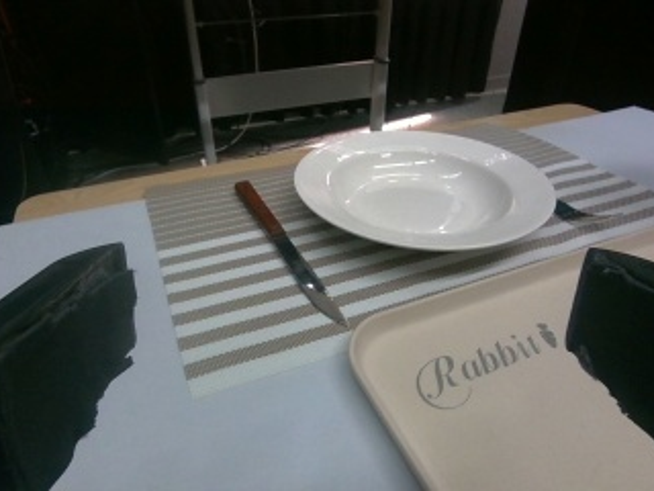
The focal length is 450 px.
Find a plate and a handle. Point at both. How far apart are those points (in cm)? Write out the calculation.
Plate: at (422, 189), depth ~ 41.9 cm
Handle: at (246, 193), depth ~ 41.2 cm
Difference in the image plane ~ 16.5 cm
Depth difference = 41.9 - 41.2 = 0.7 cm
Total distance = sqrt(difference in the image plane**2 + depth difference**2) = sqrt(16.5**2 + 0.7**2) = 16.5 cm
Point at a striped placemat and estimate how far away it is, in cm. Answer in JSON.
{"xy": [252, 332], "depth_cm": 28.1}
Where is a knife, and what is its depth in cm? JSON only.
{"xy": [309, 283], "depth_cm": 31.7}
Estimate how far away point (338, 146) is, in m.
0.438
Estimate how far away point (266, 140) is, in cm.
214.2
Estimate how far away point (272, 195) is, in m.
0.430
